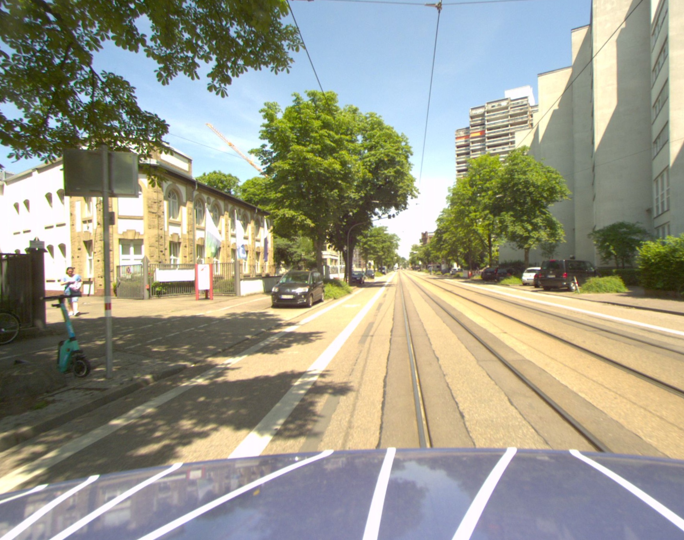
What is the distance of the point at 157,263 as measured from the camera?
23.4 meters

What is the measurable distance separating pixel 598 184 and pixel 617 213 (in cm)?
292

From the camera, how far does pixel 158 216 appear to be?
2354 centimetres

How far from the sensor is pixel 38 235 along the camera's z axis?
28.2 m

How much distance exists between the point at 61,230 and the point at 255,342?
23.3 meters

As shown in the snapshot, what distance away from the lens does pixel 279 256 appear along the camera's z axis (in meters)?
48.5

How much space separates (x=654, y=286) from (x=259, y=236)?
34.5 meters

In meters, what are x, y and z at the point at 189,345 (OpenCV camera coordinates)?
(-3.49, 1.80, 9.04)

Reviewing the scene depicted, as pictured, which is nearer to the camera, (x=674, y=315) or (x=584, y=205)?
(x=674, y=315)

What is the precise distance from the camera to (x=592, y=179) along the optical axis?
32.3 metres

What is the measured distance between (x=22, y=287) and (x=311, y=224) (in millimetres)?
11766

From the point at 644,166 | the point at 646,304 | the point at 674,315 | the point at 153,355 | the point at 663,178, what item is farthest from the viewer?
the point at 644,166

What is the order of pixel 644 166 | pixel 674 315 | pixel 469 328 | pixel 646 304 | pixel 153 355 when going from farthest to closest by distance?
pixel 644 166 > pixel 646 304 > pixel 674 315 > pixel 469 328 > pixel 153 355

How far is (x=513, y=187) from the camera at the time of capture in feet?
92.7

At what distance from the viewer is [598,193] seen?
2772 cm

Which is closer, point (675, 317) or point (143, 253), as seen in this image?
point (675, 317)

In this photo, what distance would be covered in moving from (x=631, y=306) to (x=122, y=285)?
23.6m

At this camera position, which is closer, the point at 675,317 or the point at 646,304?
the point at 675,317

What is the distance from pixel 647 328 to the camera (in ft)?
25.7

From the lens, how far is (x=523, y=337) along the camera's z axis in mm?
7495

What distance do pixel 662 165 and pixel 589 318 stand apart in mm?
21146

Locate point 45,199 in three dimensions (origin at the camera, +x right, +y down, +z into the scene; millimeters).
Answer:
(-19867, -4796, 27694)

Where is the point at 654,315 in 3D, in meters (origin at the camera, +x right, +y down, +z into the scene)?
(9.85, 1.44, 9.86)
